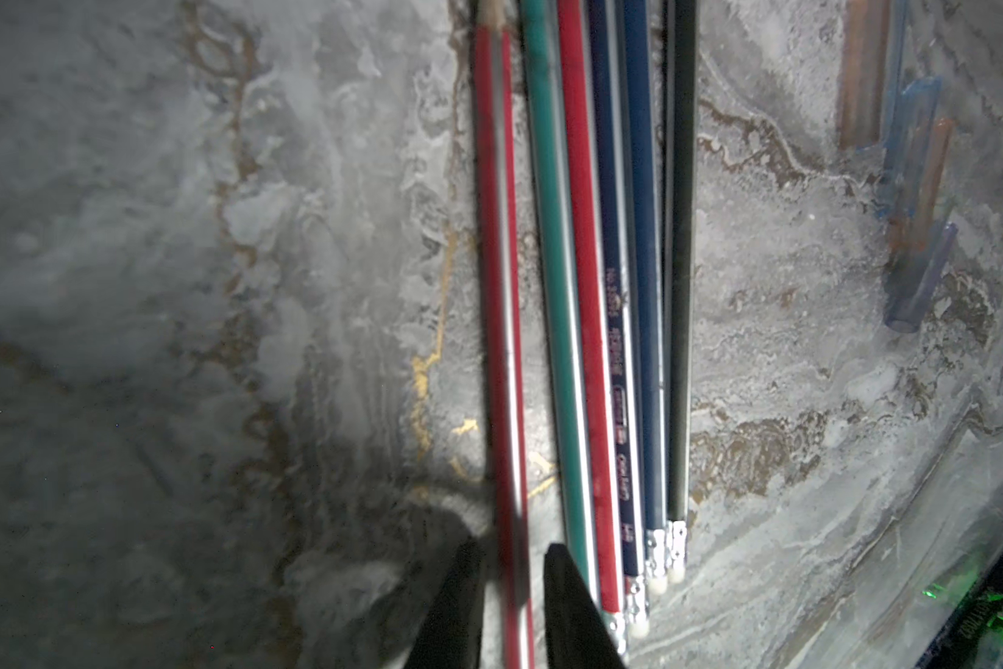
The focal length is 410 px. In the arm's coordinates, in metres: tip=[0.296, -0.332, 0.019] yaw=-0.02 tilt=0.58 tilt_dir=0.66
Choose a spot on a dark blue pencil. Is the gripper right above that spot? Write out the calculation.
Dark blue pencil: at (637, 47)
Spot straight below the gripper: (510, 563)
Gap right in the picture ≈ 0.030 m
Gap up in the picture ≈ 0.112 m
Picture right, in the arm's axes = (cos(yaw), sin(yaw)) = (cos(-0.02), sin(-0.02)) = (1.000, -0.020)
Picture up, in the arm's axes = (-sin(yaw), cos(yaw)) = (0.020, 1.000)
Move = gap right × picture right + gap up × picture up = 0.030 × (1.000, -0.020) + 0.112 × (0.020, 1.000) = (0.032, 0.111) m
Target = tip + move = (0.296, -0.332) + (0.032, 0.111) = (0.328, -0.221) m
Length of the move = √(0.032² + 0.111²) = 0.116 m
Lined up (within 0.02 m)? 0.116 ≥ 0.02, so no
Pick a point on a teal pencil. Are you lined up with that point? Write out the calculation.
Teal pencil: at (544, 35)
Spot straight below the gripper: (510, 563)
Gap right in the picture ≈ 0.008 m
Gap up in the picture ≈ 0.111 m
Picture right, in the arm's axes = (cos(yaw), sin(yaw)) = (cos(-0.02), sin(-0.02)) = (1.000, -0.020)
Picture up, in the arm's axes = (-sin(yaw), cos(yaw)) = (0.020, 1.000)
Move = gap right × picture right + gap up × picture up = 0.008 × (1.000, -0.020) + 0.111 × (0.020, 1.000) = (0.010, 0.111) m
Target = tip + move = (0.296, -0.332) + (0.010, 0.111) = (0.306, -0.221) m
Length of the move = √(0.010² + 0.111²) = 0.111 m
Lined up (within 0.02 m)? 0.111 ≥ 0.02, so no
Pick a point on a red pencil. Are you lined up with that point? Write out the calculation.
Red pencil: at (576, 149)
Spot straight below the gripper: (510, 563)
Gap right in the picture ≈ 0.016 m
Gap up in the picture ≈ 0.090 m
Picture right, in the arm's axes = (cos(yaw), sin(yaw)) = (cos(-0.02), sin(-0.02)) = (1.000, -0.020)
Picture up, in the arm's axes = (-sin(yaw), cos(yaw)) = (0.020, 1.000)
Move = gap right × picture right + gap up × picture up = 0.016 × (1.000, -0.020) + 0.090 × (0.020, 1.000) = (0.018, 0.090) m
Target = tip + move = (0.296, -0.332) + (0.018, 0.090) = (0.314, -0.242) m
Length of the move = √(0.018² + 0.090²) = 0.092 m
Lined up (within 0.02 m)? 0.092 ≥ 0.02, so no
